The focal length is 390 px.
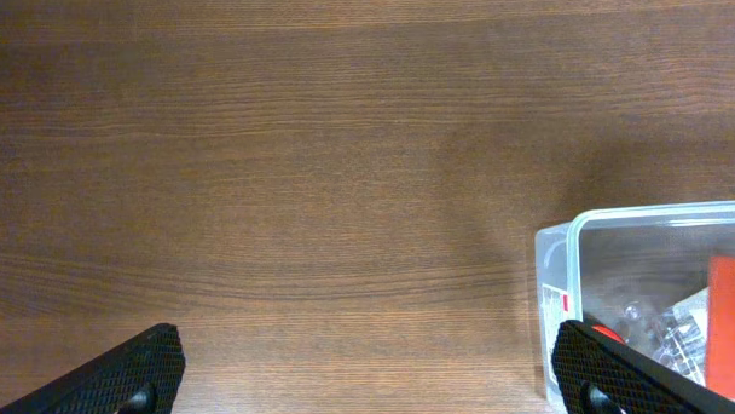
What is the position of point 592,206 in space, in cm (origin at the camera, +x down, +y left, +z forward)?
(-0.1, -21.3, 36.7)

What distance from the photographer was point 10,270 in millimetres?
390

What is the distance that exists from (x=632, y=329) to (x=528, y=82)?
250mm

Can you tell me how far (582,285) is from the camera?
363 mm

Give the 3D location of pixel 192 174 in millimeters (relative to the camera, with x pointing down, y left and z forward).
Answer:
(-32, 173, 389)

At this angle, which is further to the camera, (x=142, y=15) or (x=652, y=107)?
(x=142, y=15)

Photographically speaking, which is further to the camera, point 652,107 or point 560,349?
point 652,107

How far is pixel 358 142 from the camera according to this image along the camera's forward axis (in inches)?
15.08

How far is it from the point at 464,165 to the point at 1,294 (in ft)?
1.547

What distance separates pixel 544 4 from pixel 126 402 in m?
0.452

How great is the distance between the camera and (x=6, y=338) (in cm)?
38.4

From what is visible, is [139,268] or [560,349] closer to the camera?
[560,349]

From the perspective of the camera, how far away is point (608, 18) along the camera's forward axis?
382mm

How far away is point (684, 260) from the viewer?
35.7 cm

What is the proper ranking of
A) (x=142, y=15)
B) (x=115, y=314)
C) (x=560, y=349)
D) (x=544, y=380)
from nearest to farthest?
(x=560, y=349), (x=544, y=380), (x=115, y=314), (x=142, y=15)

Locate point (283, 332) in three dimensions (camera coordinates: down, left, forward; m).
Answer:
(0.118, 0.079, 0.371)

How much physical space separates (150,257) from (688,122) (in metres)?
0.536

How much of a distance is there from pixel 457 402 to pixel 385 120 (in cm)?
27.2

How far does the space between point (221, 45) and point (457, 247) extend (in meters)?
0.311

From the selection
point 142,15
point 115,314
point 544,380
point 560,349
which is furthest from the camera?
point 142,15

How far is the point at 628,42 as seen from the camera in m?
0.379

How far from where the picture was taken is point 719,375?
1.136 ft

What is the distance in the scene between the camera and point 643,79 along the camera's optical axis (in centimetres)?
37.5
